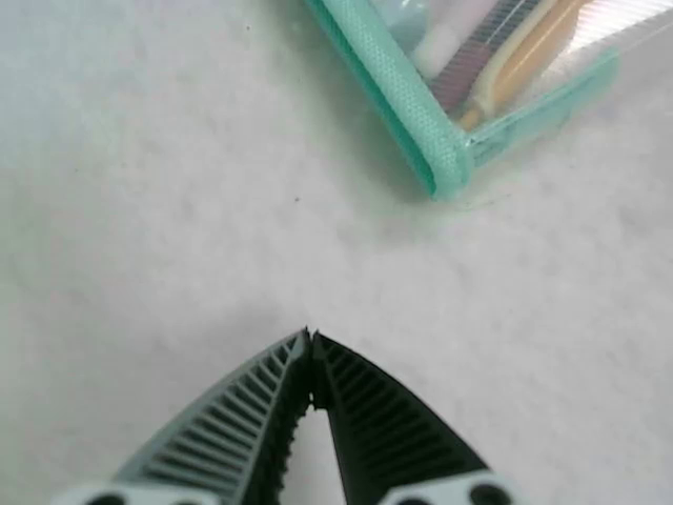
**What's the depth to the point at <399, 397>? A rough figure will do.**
~4 in

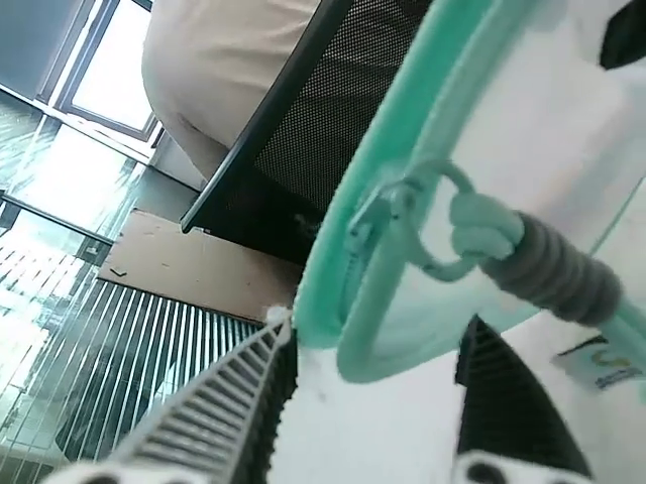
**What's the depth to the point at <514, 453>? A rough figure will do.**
~3 in

